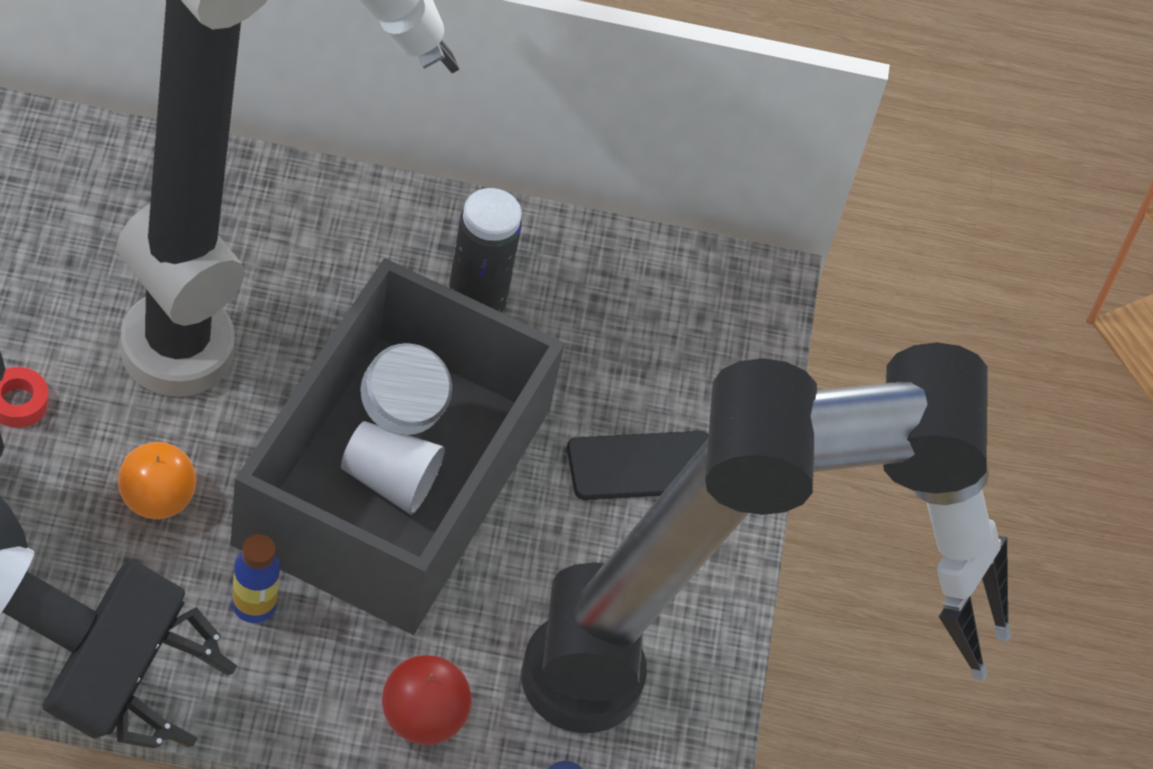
How far from the camera would you say the jar at 486,247 is? Report lengths in feet. A rough figure will do.
Around 10 feet

What's the depth of the can at 406,389 in this frame? Report lengths in feet. A rough figure will do.
Around 9 feet

How far into the scene is the surface at 80,412, counting from the camera? Report lengths in feet. A rough figure will do.
Around 10 feet

Please estimate how far the surface at 59,7 lies from the surface at 375,91. Report lengths in feet. A rough figure will do.
Around 1 foot

depth of the phone at 630,463
Report lengths in feet. A rough figure will do.
Around 10 feet

What's the depth to the surface at 446,502? Report lengths in feet. A rough figure will do.
Around 10 feet

Give the 3D distance separating the surface at 1012,12 and the phone at 630,463. Report lengths in feet. A rough figure will do.
Around 6 feet

Who's farther from the camera here, the surface at 331,475 or the surface at 802,512?
The surface at 802,512

